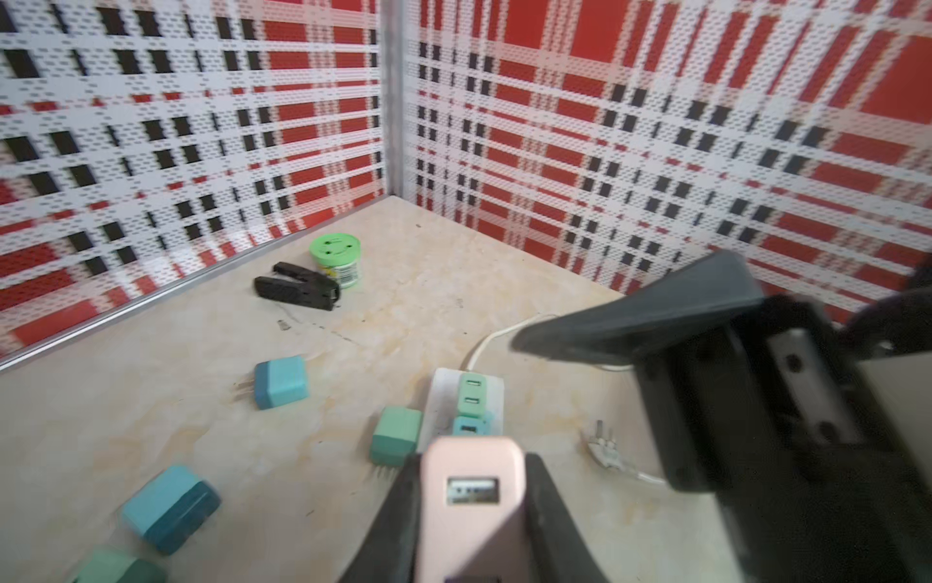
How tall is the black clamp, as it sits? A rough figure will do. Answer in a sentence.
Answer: In this pose, the height of the black clamp is 1 inch.
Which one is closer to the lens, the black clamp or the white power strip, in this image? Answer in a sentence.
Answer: Between the black clamp and the white power strip, the lens is nearest to the white power strip.
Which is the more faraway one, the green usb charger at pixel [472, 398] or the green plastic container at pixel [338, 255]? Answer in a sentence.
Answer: Checking the green usb charger at pixel [472, 398] against the green plastic container at pixel [338, 255], the farther from the camera turns out to be the green plastic container.
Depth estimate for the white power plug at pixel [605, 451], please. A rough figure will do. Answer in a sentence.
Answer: The z-distance from the camera to the white power plug at pixel [605, 451] is 13 inches.
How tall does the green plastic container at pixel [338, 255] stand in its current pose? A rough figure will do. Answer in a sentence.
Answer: The green plastic container at pixel [338, 255] rises 2 inches from the work surface.
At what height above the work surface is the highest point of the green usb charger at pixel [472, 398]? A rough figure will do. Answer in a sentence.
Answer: The top of the green usb charger at pixel [472, 398] is 3 inches above the work surface.
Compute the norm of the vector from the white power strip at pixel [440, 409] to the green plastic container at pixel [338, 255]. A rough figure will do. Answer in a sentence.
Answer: The 3D distance between the white power strip at pixel [440, 409] and the green plastic container at pixel [338, 255] comes to 10 inches.
